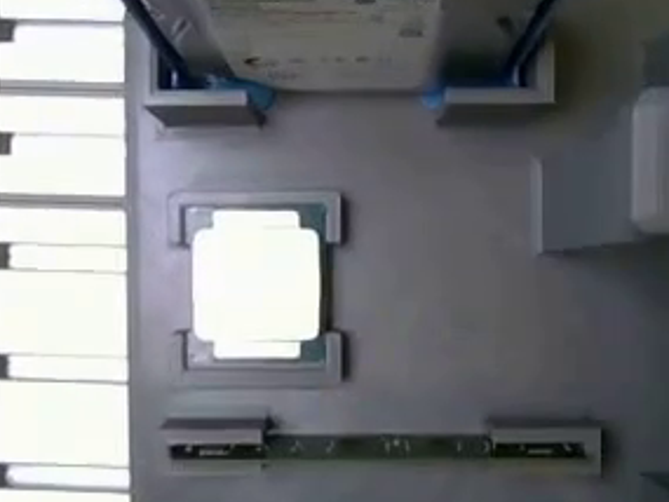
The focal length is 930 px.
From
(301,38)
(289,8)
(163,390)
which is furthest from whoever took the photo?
(163,390)

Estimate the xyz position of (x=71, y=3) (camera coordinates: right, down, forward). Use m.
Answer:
(-0.093, -0.087, 0.334)

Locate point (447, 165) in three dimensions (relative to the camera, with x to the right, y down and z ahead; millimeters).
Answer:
(39, -29, 319)

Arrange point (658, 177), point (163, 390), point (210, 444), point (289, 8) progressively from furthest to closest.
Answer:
point (163, 390), point (210, 444), point (289, 8), point (658, 177)

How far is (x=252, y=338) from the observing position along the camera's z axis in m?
0.31

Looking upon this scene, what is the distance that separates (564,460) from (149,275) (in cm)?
15.3

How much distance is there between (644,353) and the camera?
1.033ft

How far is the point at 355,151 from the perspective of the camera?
0.32 metres

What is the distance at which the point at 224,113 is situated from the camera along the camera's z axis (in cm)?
29.8

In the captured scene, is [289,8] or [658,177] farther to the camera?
[289,8]

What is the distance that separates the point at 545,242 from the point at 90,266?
159 millimetres

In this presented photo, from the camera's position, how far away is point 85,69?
33.3 cm

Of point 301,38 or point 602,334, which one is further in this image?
point 602,334

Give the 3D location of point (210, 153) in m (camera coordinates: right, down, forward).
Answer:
(-0.043, -0.033, 0.321)

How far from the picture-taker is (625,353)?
0.32 meters

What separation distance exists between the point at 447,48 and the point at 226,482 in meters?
0.16

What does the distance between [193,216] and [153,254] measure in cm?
2.2

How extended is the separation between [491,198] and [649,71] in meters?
0.07

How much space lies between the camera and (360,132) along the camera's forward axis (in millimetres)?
320

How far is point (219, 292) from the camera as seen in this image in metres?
0.31

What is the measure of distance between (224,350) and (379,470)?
6.8 centimetres

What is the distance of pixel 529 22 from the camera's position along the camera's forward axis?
0.24m

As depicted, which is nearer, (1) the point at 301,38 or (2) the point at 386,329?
(1) the point at 301,38
